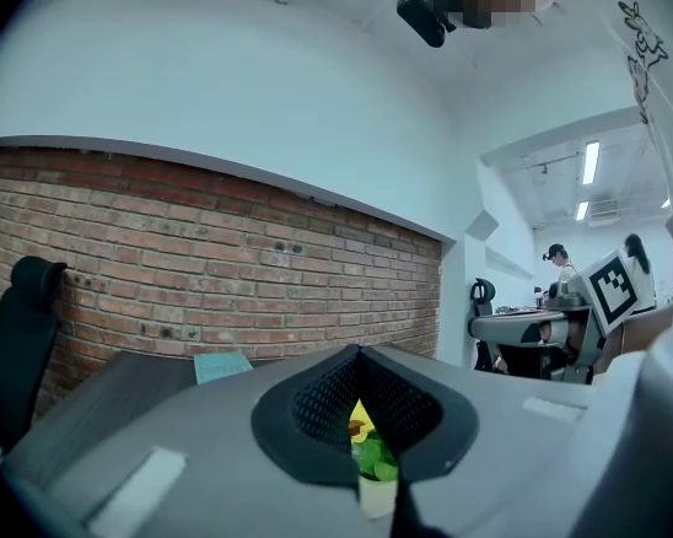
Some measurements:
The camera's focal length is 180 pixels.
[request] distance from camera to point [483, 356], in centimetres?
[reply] 87.2 centimetres
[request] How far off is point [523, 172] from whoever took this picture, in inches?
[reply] 71.0 inches
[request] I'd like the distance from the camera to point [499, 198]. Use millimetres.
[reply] 1753 millimetres
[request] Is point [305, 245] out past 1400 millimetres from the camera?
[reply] no
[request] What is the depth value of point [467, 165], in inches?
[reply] 40.9 inches
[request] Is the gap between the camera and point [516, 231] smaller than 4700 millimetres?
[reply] yes
